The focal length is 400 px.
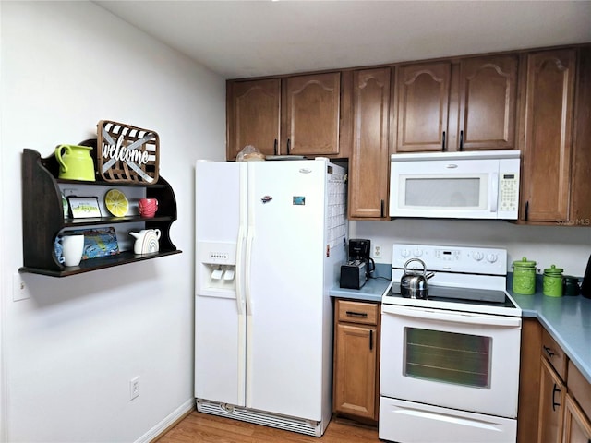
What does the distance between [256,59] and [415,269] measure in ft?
5.91

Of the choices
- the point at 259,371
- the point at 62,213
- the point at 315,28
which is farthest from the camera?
the point at 259,371

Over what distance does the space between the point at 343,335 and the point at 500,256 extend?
116 centimetres

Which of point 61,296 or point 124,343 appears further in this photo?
point 124,343

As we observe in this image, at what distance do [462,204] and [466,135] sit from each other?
448 mm

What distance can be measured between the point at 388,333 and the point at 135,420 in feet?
5.06

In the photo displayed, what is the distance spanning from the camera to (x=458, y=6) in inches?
73.7

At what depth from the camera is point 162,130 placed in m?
2.37

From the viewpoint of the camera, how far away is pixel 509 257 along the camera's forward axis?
2.72m

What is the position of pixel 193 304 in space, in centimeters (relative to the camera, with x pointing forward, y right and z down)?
(276, -71, 58)

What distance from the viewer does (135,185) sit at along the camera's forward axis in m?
1.96

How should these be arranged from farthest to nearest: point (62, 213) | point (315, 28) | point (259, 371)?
point (259, 371) > point (315, 28) > point (62, 213)

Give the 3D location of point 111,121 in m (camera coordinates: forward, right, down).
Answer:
(1.93, -0.90, -0.49)

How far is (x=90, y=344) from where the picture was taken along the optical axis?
6.37 ft

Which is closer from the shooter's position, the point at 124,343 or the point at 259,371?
the point at 124,343

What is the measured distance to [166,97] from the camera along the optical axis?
2.40m

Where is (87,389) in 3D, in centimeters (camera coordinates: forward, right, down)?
(192, -101, 82)

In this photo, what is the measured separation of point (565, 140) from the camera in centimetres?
233

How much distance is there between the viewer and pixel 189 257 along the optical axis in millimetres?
2688

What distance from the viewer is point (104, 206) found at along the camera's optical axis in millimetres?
1964

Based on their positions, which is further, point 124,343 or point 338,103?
point 338,103

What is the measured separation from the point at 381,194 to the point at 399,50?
908 mm

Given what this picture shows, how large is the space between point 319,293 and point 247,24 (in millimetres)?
1568
